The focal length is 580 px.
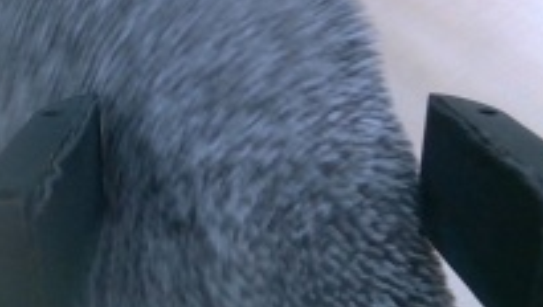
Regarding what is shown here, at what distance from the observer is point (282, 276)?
8.7 cm

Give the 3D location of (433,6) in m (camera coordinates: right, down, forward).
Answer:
(0.043, -0.040, 0.156)

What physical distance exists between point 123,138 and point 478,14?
10.7 cm

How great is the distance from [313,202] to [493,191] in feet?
0.083

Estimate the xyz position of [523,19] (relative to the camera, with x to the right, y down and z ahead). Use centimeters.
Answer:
(6.7, -3.6, 15.8)

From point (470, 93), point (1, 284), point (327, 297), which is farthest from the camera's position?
point (470, 93)

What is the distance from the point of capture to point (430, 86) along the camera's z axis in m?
0.149

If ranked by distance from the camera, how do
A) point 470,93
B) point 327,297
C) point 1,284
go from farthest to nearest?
point 470,93, point 327,297, point 1,284

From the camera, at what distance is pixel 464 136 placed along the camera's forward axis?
0.085 metres

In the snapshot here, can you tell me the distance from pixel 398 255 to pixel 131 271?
4.0cm

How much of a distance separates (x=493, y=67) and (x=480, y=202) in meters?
0.083

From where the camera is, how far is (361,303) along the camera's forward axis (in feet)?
0.285

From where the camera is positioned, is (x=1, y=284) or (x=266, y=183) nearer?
(x=1, y=284)

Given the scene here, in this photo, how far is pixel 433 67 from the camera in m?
0.151

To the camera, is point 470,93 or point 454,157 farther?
point 470,93

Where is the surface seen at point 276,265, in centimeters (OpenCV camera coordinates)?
(0.1, 1.6, 8.8)

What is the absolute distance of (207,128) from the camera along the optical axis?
3.67 inches

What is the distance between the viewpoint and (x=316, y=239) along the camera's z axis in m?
0.089

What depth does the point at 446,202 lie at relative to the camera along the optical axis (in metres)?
0.089

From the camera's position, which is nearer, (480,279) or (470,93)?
(480,279)

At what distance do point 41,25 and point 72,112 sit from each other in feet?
0.089

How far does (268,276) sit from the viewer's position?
0.087 m
